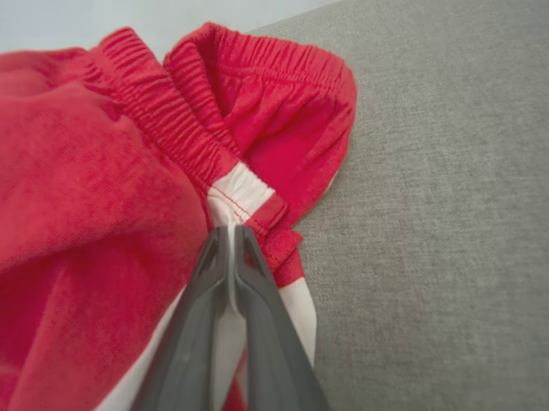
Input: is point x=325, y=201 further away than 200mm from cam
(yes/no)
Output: no
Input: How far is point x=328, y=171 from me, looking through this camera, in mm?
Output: 123
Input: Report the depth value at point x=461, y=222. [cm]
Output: 10.3
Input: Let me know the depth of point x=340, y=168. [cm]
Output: 13.1
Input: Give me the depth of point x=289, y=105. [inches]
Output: 4.6
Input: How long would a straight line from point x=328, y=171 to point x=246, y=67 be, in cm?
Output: 5.4
